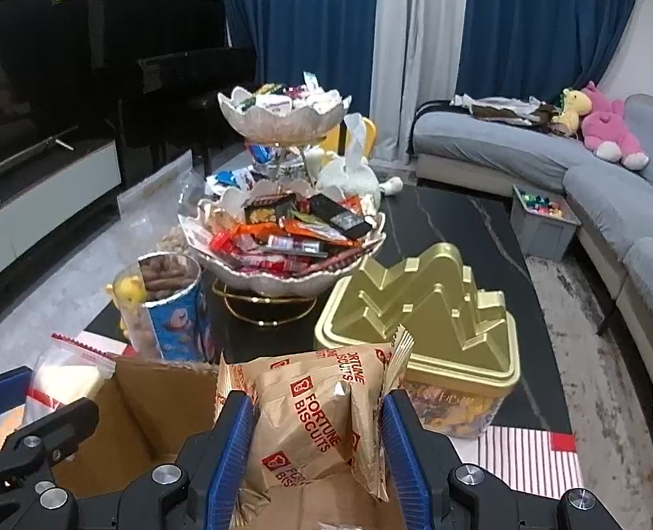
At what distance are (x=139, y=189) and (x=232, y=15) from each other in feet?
8.017

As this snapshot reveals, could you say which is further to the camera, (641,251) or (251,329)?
(641,251)

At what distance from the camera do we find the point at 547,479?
335 mm

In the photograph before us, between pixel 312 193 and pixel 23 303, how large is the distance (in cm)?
122.6

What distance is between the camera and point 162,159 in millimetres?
1956

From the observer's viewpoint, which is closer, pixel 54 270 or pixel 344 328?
pixel 344 328

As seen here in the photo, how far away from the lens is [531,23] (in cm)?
191.2

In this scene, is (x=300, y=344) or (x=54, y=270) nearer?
(x=300, y=344)

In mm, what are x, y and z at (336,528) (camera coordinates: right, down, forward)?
(10, 214, 268)

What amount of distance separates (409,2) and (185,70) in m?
1.424

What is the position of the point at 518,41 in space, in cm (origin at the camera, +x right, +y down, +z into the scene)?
(121.7, -144.3, 198.3)

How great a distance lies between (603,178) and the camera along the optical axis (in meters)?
1.313

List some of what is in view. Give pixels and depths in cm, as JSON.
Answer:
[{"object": "tan fortune-biscuit bag", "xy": [311, 417], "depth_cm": 10.5}]

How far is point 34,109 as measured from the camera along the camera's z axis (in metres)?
1.262

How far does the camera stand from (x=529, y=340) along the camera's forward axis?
20.73 inches

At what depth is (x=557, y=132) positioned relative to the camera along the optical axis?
1.880 metres

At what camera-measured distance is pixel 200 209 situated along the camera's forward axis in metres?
0.571

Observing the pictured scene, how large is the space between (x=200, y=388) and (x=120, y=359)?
0.220 ft
